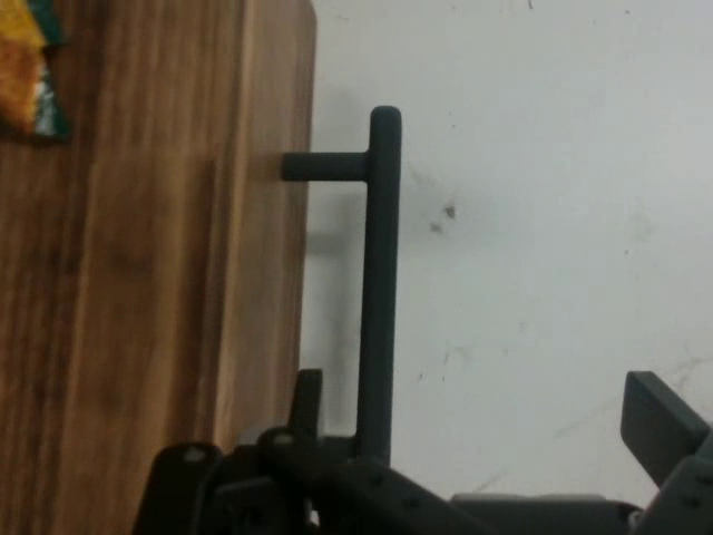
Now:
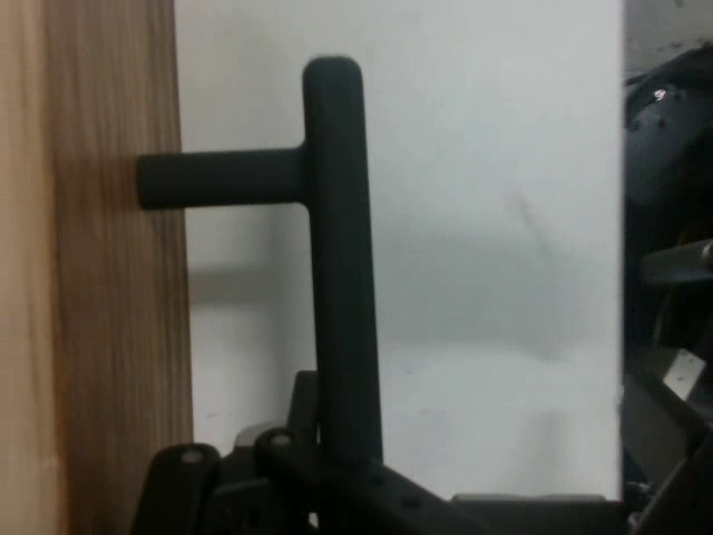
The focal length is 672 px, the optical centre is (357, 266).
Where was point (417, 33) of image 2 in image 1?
out of view
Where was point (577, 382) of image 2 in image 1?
out of view
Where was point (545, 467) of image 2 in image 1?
out of view
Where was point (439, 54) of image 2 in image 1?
out of view
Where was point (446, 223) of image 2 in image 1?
out of view
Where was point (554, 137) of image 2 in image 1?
out of view
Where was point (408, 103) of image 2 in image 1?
out of view
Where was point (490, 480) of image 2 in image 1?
out of view
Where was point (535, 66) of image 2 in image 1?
out of view
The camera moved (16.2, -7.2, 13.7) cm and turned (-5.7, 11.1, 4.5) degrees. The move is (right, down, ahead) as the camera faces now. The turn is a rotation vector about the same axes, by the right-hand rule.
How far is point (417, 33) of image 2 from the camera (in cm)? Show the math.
Match in image 1: out of view, so can't triangulate
Depth: about 28.7 cm
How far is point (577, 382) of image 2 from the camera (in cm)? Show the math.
Match in image 1: out of view, so can't triangulate
Depth: about 31.1 cm
